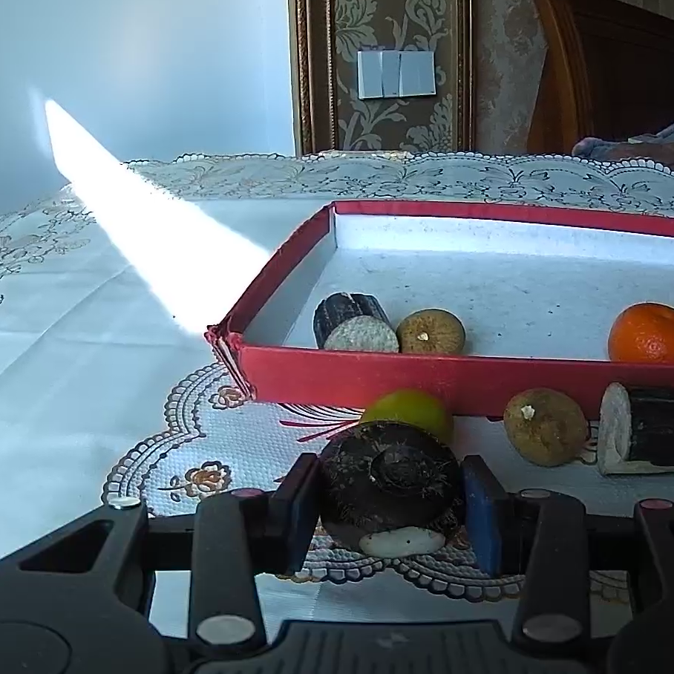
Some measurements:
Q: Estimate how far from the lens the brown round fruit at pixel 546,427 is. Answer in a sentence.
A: It's about 187 mm away.
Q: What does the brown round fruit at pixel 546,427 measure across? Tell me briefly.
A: Somewhere near 28 mm.
